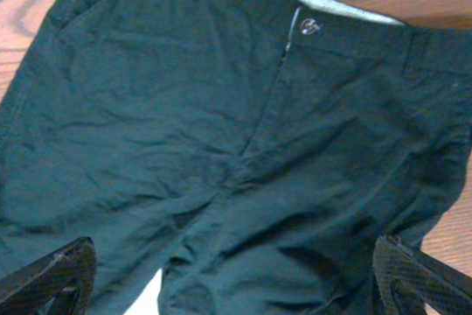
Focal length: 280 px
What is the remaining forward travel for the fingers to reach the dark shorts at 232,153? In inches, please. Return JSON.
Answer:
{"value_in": 8.9}
